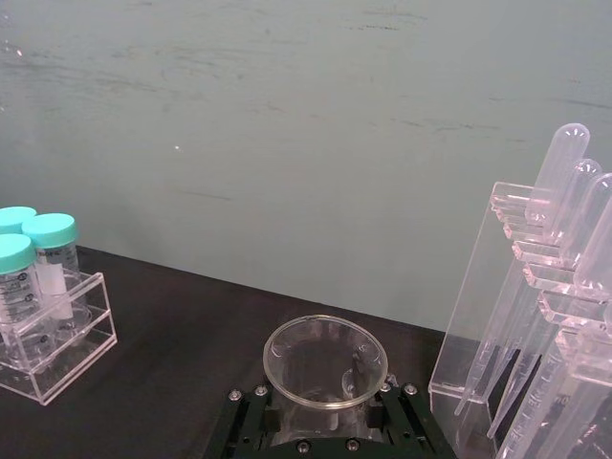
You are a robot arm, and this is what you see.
- Now find how far the spot at (414, 52) is from the spot at (98, 35). (in cm) Use a full sentence.
- The straight-line distance between the spot at (98, 35) and the spot at (414, 52) is 51.6 centimetres.
- The spot at (98, 35) or the spot at (27, 328), farther from camera? Use a full sentence.
- Of the spot at (98, 35) and the spot at (27, 328), the more remote from the camera is the spot at (98, 35).
- Work out how far the spot at (390, 72) is from the camera's viewpoint. (in cm) Use a full sentence.
- The camera is separated from the spot at (390, 72) by 51.8 centimetres.
- What's the distance to the spot at (567, 107) from the camera position? (in cm) Use a full sentence.
- The distance from the camera to the spot at (567, 107) is 47.7 centimetres.
- Report the depth value at the spot at (134, 252). (in cm) Use a full sentence.
- The spot at (134, 252) has a depth from the camera of 82.9 centimetres.
